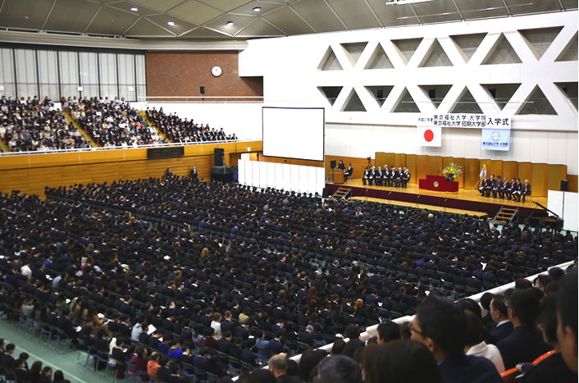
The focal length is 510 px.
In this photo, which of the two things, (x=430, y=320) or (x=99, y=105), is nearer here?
(x=430, y=320)

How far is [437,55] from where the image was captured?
29.6 m

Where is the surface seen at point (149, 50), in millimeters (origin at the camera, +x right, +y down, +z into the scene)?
(-10757, -10851, 39219)

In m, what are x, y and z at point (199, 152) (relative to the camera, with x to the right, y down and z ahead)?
(-6.00, -2.58, 34.06)

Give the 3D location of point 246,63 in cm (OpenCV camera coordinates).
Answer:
(-329, -978, 3897)

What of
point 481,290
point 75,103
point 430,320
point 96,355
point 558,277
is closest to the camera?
point 430,320

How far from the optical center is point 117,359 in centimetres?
911

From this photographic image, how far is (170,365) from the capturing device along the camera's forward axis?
8.10 meters

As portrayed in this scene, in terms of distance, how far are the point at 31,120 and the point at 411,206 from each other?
22553 millimetres

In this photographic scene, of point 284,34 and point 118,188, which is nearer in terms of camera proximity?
point 118,188

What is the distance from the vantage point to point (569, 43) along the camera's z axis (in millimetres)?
24734

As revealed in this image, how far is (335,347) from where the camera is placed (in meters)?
6.66

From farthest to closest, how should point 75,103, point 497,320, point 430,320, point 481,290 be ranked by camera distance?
point 75,103 > point 481,290 > point 497,320 > point 430,320

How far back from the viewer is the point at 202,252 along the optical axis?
1478cm

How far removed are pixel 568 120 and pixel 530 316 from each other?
931 inches

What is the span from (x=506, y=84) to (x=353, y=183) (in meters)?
10.1

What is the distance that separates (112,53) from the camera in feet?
125

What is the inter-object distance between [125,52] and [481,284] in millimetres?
33710

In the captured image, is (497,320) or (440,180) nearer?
(497,320)

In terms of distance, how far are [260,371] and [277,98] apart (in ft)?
112

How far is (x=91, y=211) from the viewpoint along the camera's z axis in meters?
21.3

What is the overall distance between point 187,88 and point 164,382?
111 ft

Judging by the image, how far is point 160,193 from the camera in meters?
24.7
